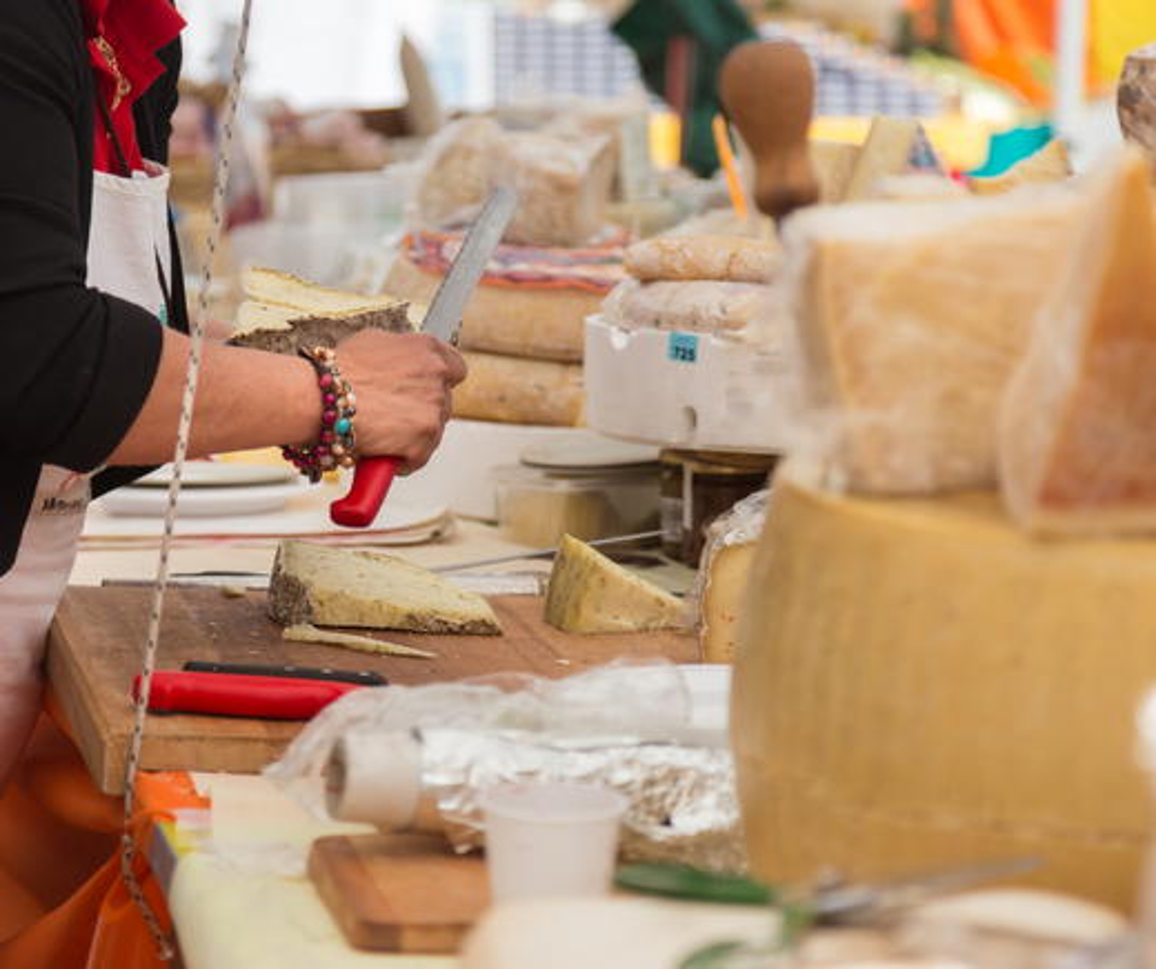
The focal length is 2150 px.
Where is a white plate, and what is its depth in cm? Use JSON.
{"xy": [201, 501], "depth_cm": 202.7}
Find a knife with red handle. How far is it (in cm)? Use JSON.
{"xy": [445, 332], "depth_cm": 156.3}
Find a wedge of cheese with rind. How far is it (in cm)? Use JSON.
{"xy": [370, 594], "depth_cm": 153.2}
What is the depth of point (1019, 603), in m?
0.92
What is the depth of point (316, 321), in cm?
158.2
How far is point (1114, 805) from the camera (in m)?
0.92
